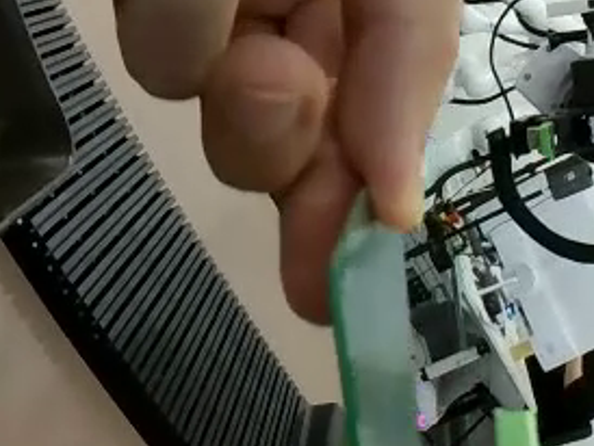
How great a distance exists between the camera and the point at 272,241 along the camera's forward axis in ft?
2.639

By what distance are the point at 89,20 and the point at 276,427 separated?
35.9cm

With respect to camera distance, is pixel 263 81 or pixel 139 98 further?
pixel 139 98

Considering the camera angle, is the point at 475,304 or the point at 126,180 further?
the point at 475,304

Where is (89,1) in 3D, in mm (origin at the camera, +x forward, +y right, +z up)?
(643, -182, 189)

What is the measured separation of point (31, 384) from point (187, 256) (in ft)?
0.672

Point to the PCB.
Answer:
(376,427)

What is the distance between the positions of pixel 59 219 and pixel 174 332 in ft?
0.372

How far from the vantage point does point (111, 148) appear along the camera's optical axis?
0.546m

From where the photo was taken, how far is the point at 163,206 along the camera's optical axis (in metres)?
0.584

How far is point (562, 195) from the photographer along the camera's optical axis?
7.009 feet

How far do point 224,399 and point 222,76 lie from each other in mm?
409

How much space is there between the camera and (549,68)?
0.630 m

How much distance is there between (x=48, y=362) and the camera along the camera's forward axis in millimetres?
416

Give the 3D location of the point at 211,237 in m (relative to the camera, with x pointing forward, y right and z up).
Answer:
(0.675, -0.075, -0.012)

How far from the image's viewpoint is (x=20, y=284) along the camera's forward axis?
0.423 meters

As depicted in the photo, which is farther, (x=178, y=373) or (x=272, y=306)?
(x=272, y=306)

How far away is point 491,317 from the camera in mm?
2528
